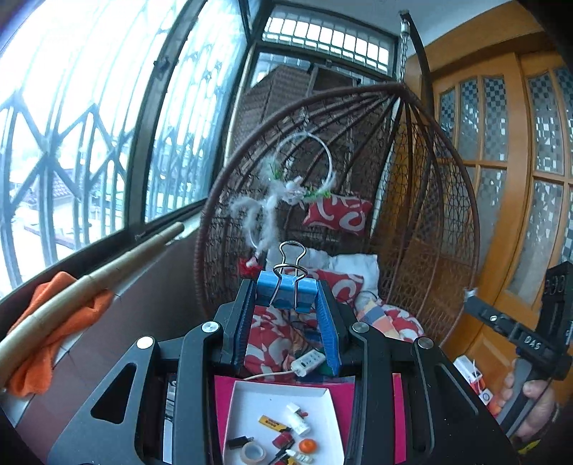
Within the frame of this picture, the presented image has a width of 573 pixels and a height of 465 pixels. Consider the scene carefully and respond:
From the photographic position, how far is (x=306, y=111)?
57.7 cm

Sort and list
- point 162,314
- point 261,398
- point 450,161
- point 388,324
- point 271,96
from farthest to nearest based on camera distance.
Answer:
1. point 271,96
2. point 450,161
3. point 388,324
4. point 162,314
5. point 261,398

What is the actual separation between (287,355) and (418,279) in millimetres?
685

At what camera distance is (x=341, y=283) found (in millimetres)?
962

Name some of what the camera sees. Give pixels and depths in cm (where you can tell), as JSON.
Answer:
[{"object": "tape roll", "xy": [253, 451]}, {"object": "wicker egg chair", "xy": [412, 200]}, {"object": "yellow tube", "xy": [274, 423], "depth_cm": 37.3}, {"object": "white tray", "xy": [251, 397], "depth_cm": 44.5}, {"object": "white bottle", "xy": [298, 418], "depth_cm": 38.0}, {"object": "blue binder clip", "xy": [286, 291], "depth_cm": 11.1}]

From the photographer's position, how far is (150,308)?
505 millimetres

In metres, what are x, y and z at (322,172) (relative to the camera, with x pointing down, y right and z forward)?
(-0.280, 0.176, 0.964)

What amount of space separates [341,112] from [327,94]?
0.179 m

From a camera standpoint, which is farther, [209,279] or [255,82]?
[255,82]

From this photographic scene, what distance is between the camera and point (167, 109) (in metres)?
0.714

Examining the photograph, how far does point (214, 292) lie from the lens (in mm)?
594

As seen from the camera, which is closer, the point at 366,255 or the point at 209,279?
the point at 209,279

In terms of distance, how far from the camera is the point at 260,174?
63.8 centimetres

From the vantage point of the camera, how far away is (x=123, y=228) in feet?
1.793

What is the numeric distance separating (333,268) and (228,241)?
57.4 centimetres

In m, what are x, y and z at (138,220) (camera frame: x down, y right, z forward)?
(-0.042, -0.438, 0.558)

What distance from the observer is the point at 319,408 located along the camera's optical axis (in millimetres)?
443

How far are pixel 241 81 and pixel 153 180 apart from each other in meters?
0.917
